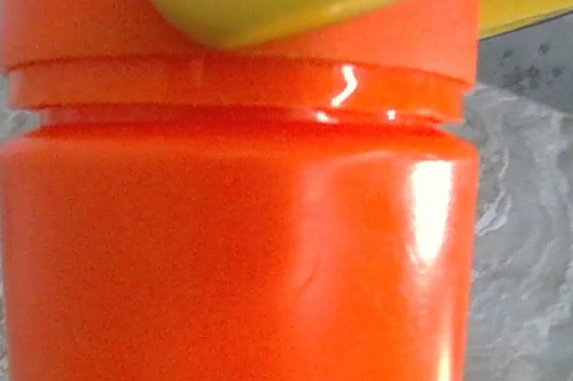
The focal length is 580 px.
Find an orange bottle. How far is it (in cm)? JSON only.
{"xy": [239, 228], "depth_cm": 4.7}
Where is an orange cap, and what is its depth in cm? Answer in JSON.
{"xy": [83, 34], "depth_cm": 5.0}
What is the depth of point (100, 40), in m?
0.05
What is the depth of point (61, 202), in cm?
5.1
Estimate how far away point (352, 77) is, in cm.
4.8
